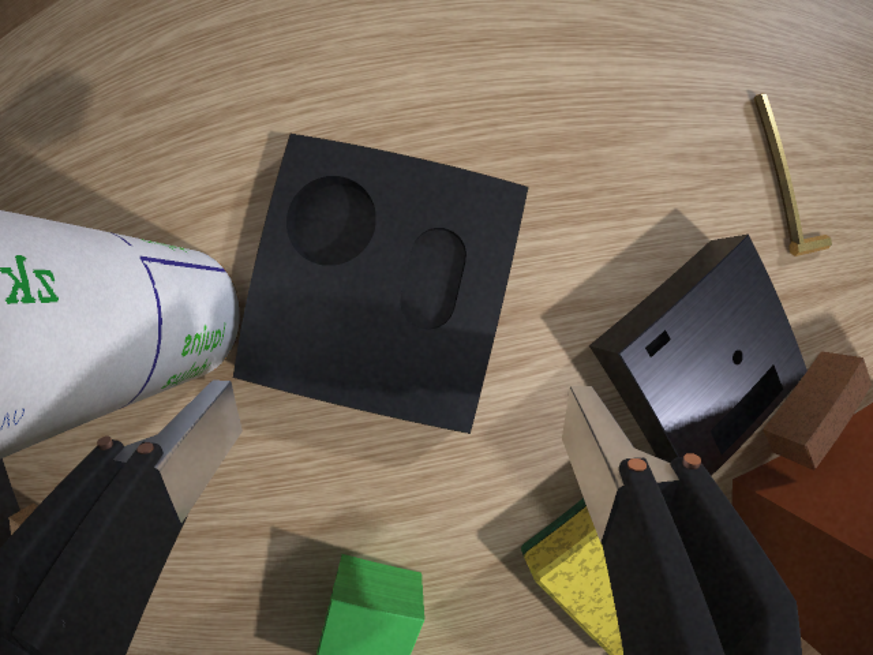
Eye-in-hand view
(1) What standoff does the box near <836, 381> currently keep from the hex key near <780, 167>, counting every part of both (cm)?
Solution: 6 cm
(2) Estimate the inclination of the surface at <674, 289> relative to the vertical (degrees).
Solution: 0 deg
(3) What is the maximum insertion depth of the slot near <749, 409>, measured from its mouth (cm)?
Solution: 1 cm
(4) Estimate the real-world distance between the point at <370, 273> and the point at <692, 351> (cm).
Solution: 13 cm
